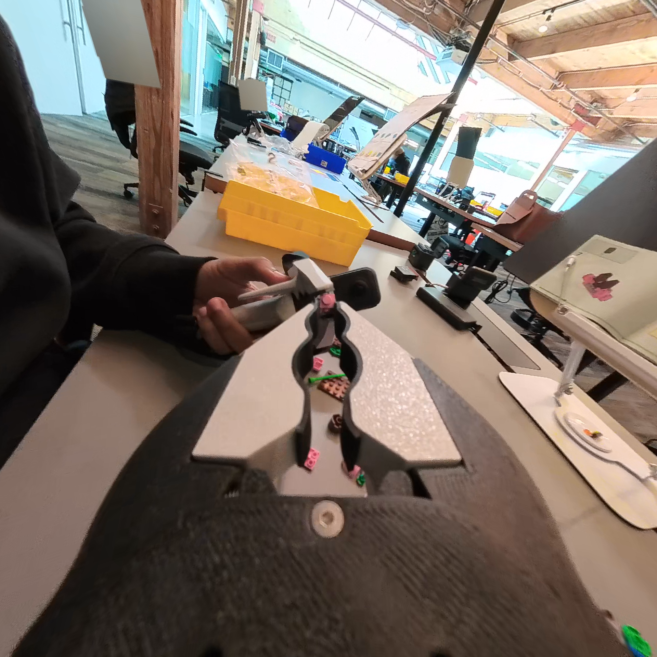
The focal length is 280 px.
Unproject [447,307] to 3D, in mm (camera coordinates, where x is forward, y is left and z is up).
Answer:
(563, -244, 43)

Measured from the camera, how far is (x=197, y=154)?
2070mm

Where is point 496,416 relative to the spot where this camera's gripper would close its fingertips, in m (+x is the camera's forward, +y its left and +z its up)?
(0.217, -0.224, -0.132)

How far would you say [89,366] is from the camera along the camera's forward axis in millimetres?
231

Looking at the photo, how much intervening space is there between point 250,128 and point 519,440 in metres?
2.43

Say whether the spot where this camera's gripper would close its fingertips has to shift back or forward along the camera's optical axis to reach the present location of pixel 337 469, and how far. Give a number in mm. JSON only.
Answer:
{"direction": "forward", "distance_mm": 81}

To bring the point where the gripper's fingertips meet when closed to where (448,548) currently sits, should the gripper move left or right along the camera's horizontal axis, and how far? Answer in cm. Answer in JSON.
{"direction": "right", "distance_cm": 2.0}

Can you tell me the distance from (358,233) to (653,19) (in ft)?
19.37

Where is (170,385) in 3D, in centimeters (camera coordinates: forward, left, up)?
(24.4, 14.0, -5.1)

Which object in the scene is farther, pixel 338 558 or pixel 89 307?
pixel 89 307

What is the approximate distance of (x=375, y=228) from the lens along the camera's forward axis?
90.7 cm

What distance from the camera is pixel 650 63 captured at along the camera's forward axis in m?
3.90

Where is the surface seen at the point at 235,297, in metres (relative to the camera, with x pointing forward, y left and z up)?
(0.250, 0.084, 0.028)

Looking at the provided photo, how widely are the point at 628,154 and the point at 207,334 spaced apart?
785.2cm

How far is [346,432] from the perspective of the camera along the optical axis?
0.07 m

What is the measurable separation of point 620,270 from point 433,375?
424 millimetres

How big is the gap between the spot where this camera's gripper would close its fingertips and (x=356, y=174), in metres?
1.30

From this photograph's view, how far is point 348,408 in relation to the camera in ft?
0.25

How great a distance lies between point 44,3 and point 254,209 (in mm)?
4945

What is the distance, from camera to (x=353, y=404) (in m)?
0.08

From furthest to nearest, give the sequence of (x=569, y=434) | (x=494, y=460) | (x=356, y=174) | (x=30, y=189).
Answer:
(x=356, y=174), (x=569, y=434), (x=30, y=189), (x=494, y=460)

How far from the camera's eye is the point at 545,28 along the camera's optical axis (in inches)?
172.74

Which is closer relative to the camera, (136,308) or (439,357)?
(136,308)

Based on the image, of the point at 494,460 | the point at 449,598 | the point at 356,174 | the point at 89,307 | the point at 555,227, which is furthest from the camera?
the point at 356,174

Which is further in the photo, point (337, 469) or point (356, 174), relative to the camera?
point (356, 174)

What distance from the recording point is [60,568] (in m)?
0.14

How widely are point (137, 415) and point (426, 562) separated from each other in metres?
0.24
